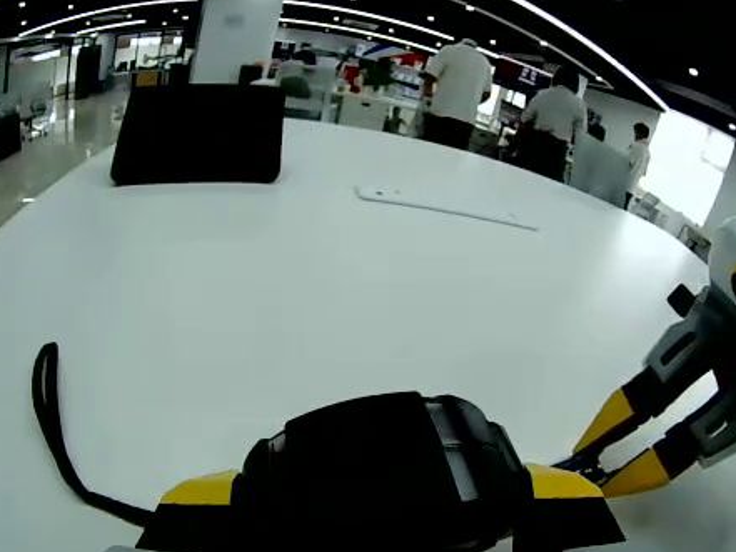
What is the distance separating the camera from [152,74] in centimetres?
441.3

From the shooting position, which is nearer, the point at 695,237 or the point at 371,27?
the point at 695,237

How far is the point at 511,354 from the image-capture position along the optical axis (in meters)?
0.246

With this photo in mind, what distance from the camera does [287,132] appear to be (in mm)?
739

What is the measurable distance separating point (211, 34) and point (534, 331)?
230.65 inches

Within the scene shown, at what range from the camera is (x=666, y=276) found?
58.3 centimetres

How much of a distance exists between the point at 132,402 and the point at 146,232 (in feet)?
0.630

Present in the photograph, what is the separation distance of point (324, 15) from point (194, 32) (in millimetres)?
2377

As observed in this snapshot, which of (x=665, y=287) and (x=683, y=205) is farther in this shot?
(x=683, y=205)

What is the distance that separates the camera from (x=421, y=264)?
0.334 meters

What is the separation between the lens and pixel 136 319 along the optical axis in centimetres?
19.6

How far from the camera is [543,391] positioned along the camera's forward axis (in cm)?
21.7

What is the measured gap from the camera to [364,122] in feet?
10.689

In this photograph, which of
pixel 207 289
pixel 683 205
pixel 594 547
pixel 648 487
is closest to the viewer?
pixel 594 547

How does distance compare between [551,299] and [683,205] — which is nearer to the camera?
[551,299]

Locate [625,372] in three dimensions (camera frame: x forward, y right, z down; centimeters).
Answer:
(25.2, 23.3, 8.5)

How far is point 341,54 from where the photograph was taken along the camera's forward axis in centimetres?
542.0

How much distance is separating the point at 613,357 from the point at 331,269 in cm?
27.2

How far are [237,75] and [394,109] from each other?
9.446 feet

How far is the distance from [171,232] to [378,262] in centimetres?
19.5

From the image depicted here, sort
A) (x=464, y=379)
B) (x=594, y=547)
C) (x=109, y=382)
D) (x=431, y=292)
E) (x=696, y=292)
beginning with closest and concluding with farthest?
(x=594, y=547), (x=109, y=382), (x=464, y=379), (x=431, y=292), (x=696, y=292)

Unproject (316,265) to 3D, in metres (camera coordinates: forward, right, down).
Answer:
(0.292, -0.043, -0.008)

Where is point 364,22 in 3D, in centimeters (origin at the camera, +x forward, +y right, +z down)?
(541.6, -15.9, -475.0)
